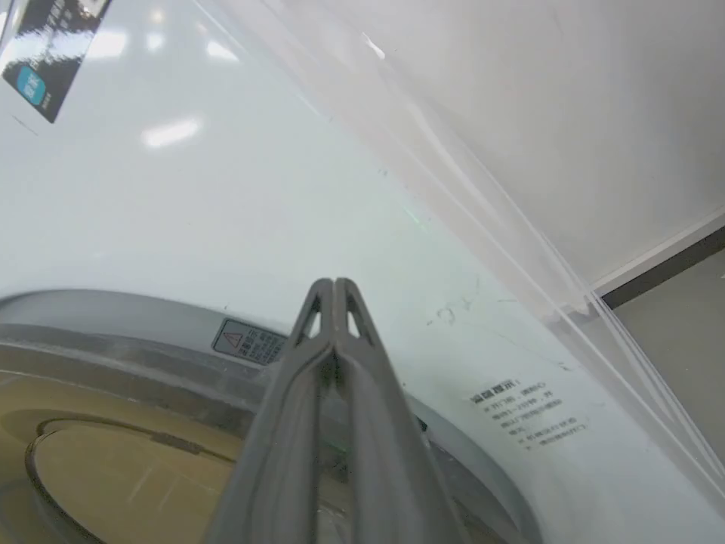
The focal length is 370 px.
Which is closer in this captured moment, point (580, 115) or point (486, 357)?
point (486, 357)

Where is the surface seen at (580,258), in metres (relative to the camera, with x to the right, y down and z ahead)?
(0.373, -0.023, 0.673)

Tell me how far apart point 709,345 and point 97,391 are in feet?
2.51

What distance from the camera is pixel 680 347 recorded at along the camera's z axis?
1.998 feet

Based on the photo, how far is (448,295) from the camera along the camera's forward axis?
0.14 metres

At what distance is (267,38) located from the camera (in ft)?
0.34

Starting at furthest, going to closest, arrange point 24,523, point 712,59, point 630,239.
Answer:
point 630,239, point 712,59, point 24,523

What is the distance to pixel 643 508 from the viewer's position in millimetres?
202

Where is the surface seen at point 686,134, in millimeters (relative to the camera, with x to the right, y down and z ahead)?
(465, -197, 558)

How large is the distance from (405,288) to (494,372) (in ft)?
0.18

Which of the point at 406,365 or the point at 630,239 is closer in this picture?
the point at 406,365

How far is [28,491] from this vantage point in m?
0.29

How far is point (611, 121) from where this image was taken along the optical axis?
1.825 ft

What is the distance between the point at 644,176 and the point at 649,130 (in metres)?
0.07

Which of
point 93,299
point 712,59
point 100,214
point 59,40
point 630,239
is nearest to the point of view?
point 59,40

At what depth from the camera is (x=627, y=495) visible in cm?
19.6

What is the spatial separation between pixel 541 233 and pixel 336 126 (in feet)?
2.04

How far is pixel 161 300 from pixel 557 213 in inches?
25.03

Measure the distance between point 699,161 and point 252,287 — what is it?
2.331 feet

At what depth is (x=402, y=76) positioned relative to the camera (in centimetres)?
54.4

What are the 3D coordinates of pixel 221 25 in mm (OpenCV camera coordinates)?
(-39, -69, 98)

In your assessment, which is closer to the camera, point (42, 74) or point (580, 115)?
point (42, 74)

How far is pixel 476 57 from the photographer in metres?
0.53
